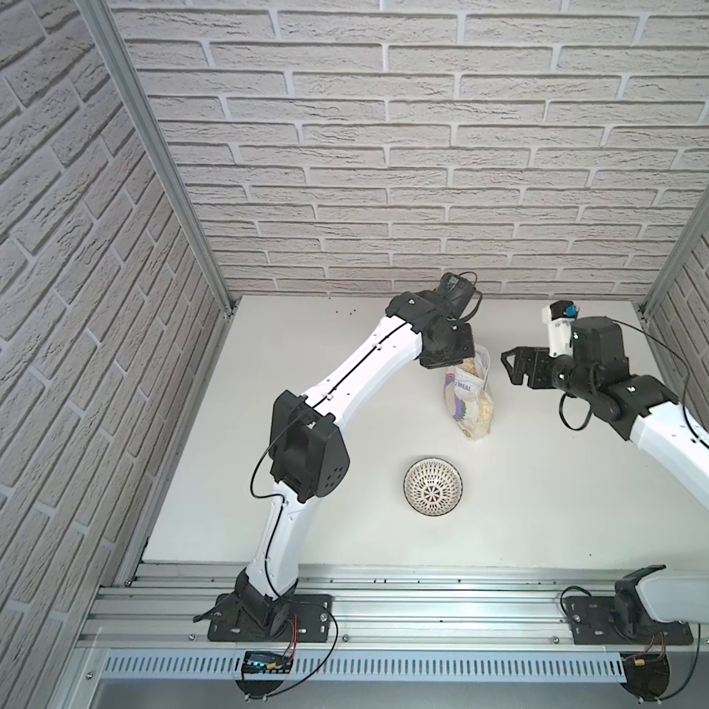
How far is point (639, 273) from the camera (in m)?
1.18
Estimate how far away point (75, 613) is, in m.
0.72
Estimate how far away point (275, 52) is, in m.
0.79
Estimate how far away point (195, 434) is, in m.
1.00
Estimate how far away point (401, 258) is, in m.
1.14
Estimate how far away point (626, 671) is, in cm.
71.2
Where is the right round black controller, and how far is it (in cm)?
(647, 673), 70.2 cm
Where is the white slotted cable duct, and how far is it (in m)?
(223, 666), 0.710 m
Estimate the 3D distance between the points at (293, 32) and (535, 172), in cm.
54.0
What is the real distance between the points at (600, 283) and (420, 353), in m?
0.77
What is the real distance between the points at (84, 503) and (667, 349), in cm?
134.2
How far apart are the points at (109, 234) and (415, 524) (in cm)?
76.4
